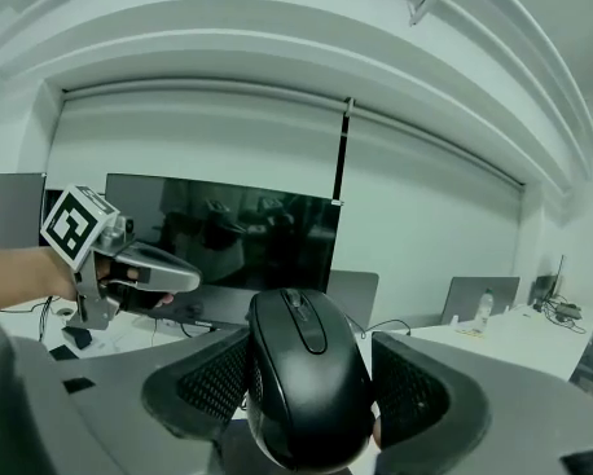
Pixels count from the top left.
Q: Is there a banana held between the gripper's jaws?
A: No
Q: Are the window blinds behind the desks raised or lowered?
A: The blinds are lowered.
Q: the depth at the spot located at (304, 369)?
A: The picture puts the spot located at (304, 369) at a depth of 8.8 cm.
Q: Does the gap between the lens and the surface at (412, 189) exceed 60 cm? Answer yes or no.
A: yes
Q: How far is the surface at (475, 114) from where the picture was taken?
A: Measured from the camera, the surface at (475, 114) is 78.0 cm away.
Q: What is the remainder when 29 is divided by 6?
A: 5
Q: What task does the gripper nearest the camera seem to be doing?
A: Picking up or moving a computer mouse
